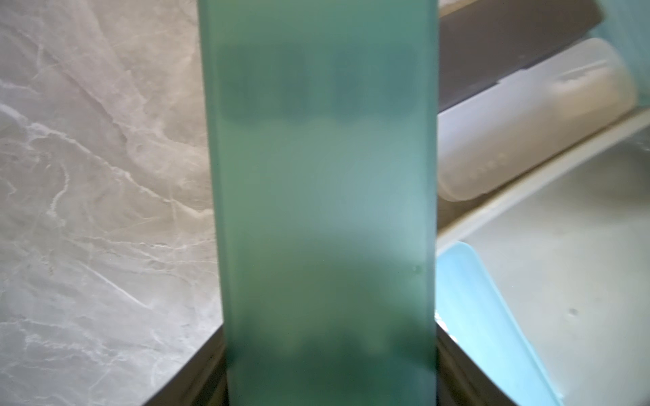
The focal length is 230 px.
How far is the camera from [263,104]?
0.210 ft

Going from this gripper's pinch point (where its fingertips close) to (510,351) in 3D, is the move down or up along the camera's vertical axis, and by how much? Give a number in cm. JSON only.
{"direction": "down", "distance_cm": 7.3}

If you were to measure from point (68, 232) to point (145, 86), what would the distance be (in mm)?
128

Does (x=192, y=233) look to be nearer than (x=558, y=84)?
Yes

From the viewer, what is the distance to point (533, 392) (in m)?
0.19

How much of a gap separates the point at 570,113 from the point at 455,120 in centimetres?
11.1

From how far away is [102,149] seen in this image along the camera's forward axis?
0.19 meters

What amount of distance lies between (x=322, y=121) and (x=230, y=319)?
0.213 feet

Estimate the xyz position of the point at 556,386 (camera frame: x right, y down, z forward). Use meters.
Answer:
(0.199, 0.154, 0.196)

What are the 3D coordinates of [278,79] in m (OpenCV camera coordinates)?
(-0.013, -0.031, 0.063)

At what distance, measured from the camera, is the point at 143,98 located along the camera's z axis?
0.20 m

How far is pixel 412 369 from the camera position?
72 millimetres

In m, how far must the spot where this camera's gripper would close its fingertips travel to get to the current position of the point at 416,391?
0.04

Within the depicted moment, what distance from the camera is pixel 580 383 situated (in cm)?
19.7

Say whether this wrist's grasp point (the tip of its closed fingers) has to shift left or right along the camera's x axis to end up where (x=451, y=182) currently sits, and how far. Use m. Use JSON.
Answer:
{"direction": "right", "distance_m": 0.109}

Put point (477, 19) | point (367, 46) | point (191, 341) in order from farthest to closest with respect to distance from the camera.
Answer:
point (477, 19) > point (191, 341) > point (367, 46)

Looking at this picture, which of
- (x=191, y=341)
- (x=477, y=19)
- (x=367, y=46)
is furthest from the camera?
(x=477, y=19)

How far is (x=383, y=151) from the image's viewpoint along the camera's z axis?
0.214 feet

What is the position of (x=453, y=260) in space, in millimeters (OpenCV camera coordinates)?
(106, 49, 188)

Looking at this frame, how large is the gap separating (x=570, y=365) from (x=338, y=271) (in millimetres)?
273

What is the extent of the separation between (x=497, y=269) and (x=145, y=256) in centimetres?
30.0

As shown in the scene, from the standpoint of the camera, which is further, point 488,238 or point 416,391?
point 488,238

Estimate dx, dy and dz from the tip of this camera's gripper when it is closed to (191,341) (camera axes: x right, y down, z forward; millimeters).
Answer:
(-107, 57, 84)

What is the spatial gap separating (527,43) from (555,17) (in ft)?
0.13

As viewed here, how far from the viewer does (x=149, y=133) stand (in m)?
0.20

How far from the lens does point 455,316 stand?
19.1 cm

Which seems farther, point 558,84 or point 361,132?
point 558,84
